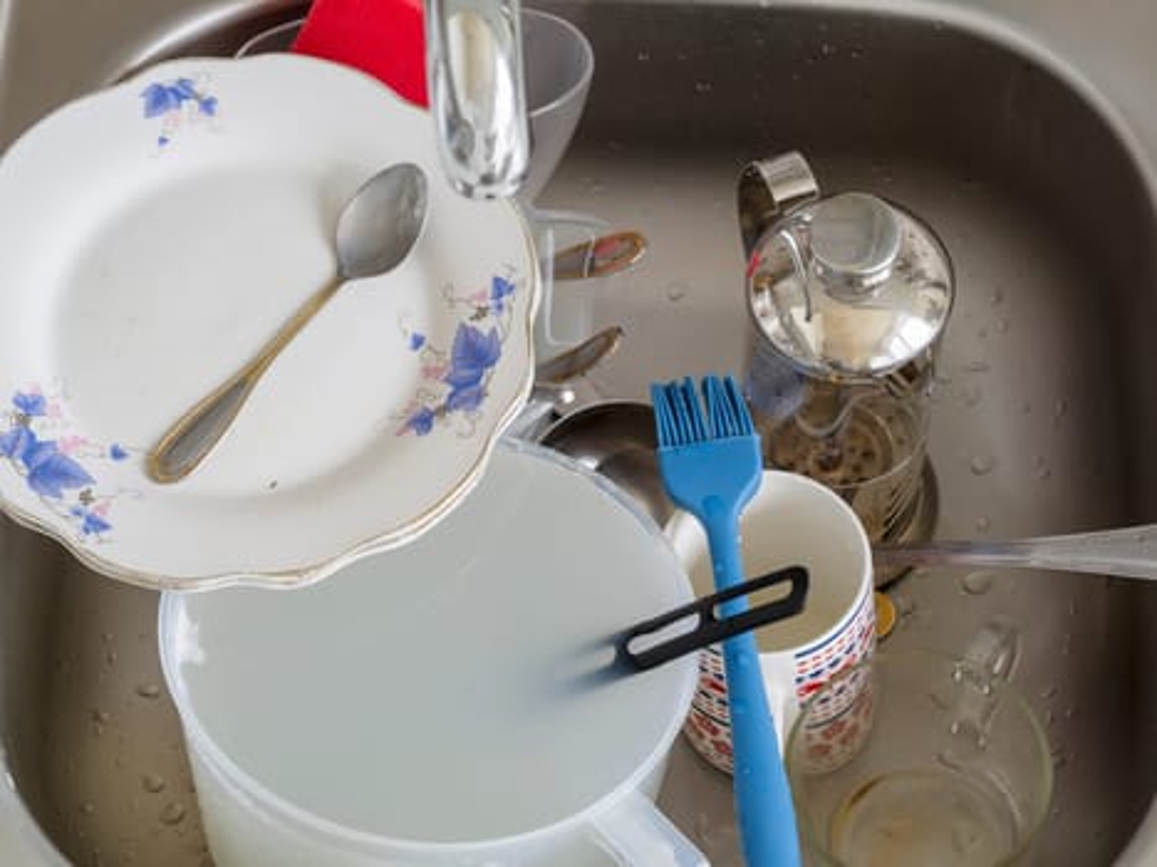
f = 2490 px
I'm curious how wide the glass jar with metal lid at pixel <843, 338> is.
Maybe 3.1 inches.
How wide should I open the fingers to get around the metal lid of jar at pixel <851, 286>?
Something like 3.1 inches.
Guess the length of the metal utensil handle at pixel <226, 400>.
It's about 3.9 inches long.
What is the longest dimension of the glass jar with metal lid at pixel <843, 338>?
It measures roughly 6.6 inches.
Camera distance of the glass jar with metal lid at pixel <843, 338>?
Somewhere near 37.4 inches.
